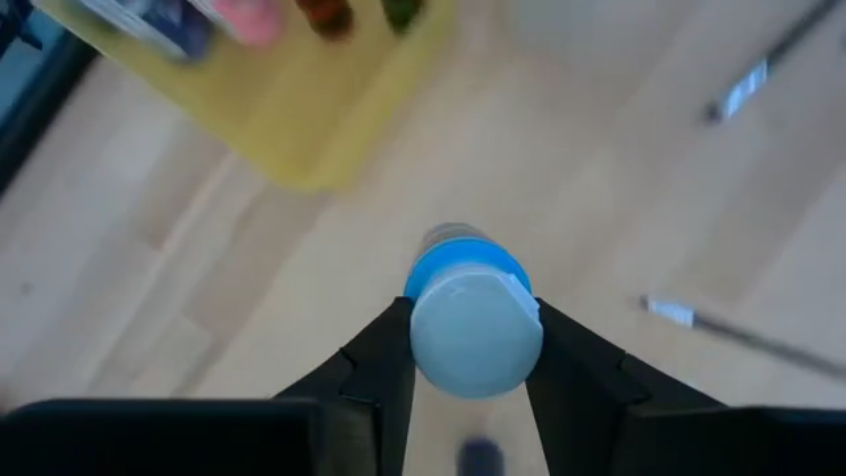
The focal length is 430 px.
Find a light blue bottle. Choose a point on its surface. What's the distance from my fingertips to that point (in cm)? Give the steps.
Where the fingertips would meet: pixel (466, 317), depth ≈ 11.0 cm
Light blue bottle: pixel (475, 317), depth ≈ 8.6 cm
Forward = object depth − fingertip depth = 8.6 − 11.0 = -2.4 cm
Right of the fingertips ≈ 0.0 cm
Down from the fingertips ≈ -0.4 cm
Straight-line distance = √(forward² + right² + down²) = √((-2.4)² + 0.0² + (-0.4)²) = 2.4 cm
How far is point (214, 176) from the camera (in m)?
0.342
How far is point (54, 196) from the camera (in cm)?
35.7
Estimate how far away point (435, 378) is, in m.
0.087
